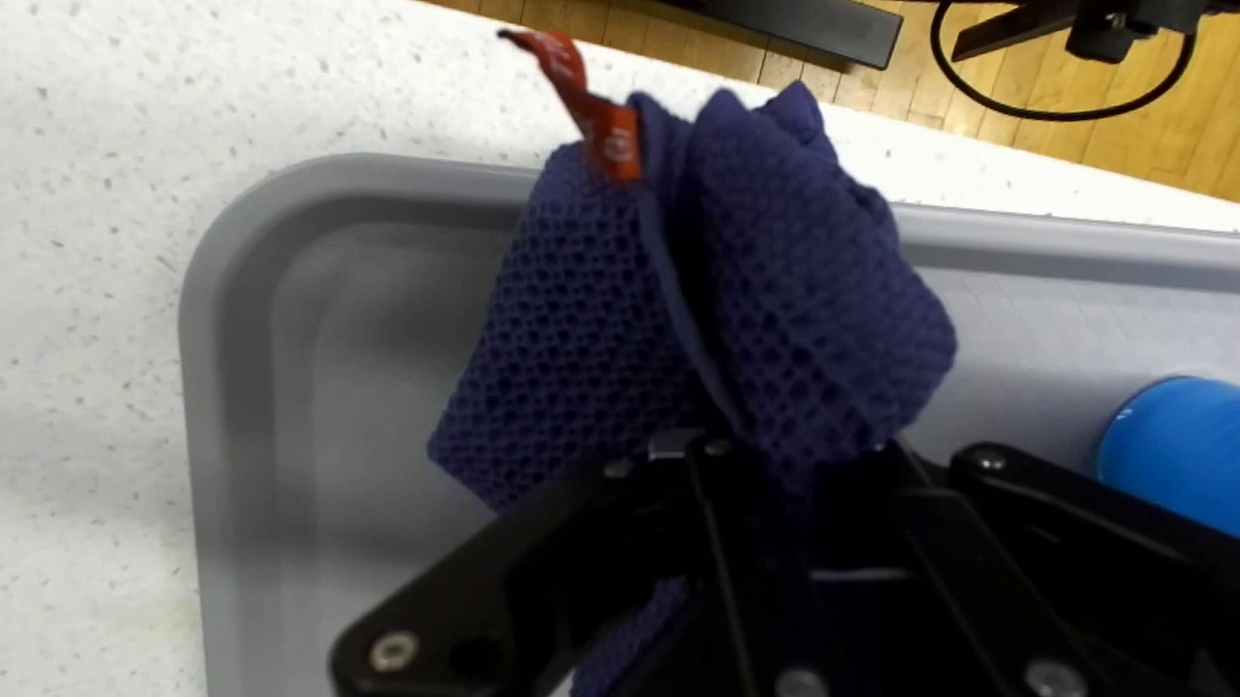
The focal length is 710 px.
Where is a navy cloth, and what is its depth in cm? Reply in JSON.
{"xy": [712, 301], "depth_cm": 13.8}
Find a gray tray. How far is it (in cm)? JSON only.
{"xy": [346, 259], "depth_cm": 21.7}
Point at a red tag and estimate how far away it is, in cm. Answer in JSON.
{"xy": [604, 119], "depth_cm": 14.2}
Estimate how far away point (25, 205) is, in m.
0.209
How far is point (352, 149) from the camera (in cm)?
21.0
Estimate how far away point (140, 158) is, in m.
0.207
